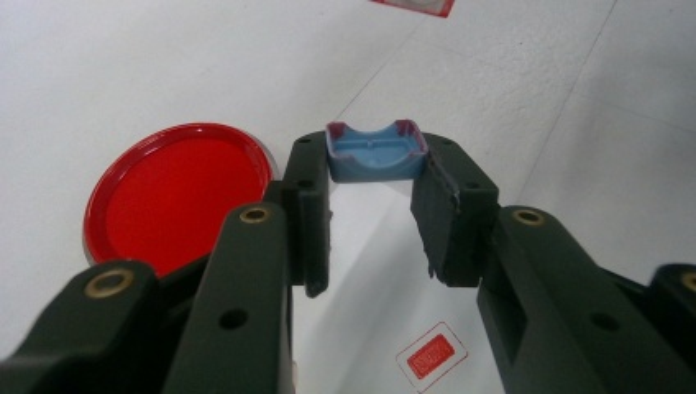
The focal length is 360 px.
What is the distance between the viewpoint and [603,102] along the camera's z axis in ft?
0.573

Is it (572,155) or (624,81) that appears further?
(624,81)

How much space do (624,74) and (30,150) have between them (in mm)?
310

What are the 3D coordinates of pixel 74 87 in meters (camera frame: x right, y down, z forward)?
(-0.158, -0.063, 0.204)

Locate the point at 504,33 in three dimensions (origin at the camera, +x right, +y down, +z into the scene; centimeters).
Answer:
(9.2, -9.6, 20.7)

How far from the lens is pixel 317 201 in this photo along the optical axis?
78mm

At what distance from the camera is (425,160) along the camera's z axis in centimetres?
9.0

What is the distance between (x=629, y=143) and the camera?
0.528ft

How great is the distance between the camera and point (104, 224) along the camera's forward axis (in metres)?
0.140

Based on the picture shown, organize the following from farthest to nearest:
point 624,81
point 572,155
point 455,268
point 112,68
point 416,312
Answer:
point 112,68
point 624,81
point 572,155
point 416,312
point 455,268

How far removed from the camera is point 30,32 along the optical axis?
237mm

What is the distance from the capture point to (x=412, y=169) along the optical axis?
91 millimetres

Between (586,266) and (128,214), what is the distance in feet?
0.501

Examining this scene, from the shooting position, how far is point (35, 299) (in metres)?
0.139

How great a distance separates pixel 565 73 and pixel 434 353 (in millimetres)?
161

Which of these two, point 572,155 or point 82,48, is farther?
point 82,48

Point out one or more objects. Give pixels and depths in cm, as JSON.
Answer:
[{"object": "small red-and-white label", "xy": [430, 355], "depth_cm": 12.0}]

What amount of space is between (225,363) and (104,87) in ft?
0.713
